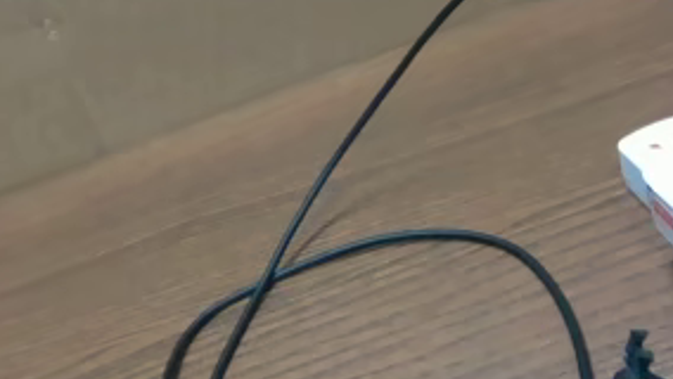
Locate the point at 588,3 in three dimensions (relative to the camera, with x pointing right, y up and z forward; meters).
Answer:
(0.183, 0.138, 0.584)

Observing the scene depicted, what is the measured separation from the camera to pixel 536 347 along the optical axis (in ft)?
1.11

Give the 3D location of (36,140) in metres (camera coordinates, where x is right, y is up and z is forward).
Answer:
(-0.257, 0.041, 0.630)

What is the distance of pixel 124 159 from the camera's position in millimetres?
623

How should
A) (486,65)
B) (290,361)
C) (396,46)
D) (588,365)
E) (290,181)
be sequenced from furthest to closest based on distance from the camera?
(396,46) → (486,65) → (290,181) → (290,361) → (588,365)

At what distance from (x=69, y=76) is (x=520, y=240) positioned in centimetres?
39.1

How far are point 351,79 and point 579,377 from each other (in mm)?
338

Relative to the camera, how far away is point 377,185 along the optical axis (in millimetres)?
472

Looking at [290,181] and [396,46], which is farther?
[396,46]

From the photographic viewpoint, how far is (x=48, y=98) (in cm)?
61.3

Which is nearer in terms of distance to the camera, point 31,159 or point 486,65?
point 486,65

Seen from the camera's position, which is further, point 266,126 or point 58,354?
point 266,126

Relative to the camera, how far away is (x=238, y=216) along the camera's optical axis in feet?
1.61

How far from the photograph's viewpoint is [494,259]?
39.0cm

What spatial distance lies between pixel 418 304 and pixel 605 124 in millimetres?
162

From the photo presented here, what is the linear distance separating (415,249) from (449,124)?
0.12 metres

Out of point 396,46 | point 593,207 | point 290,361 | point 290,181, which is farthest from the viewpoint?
point 396,46

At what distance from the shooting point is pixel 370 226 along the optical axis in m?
0.44

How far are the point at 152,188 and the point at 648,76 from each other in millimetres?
338

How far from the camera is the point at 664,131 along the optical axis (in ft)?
1.26

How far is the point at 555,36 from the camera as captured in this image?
55.9cm

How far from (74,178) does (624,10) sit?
0.44m

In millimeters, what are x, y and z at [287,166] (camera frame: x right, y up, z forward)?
(-34, 16, 524)
